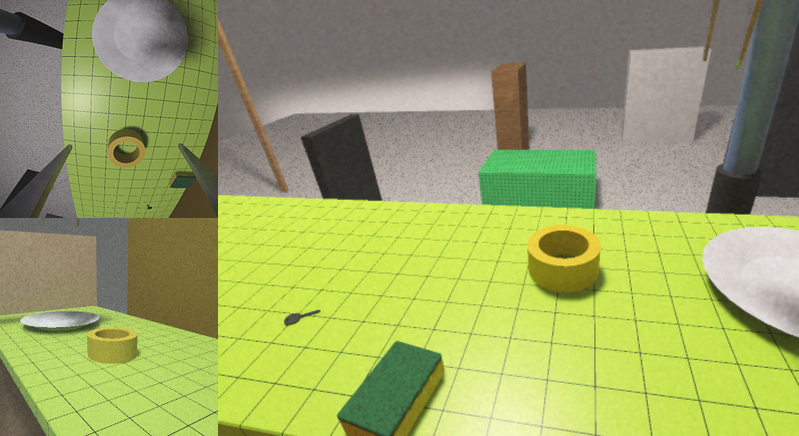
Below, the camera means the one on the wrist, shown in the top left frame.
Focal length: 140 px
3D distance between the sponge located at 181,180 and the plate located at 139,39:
50.9 cm.
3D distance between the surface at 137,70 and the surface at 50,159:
151.6 cm.
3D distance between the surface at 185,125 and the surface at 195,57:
21.7 cm.
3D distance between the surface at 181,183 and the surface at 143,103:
36.3 cm.
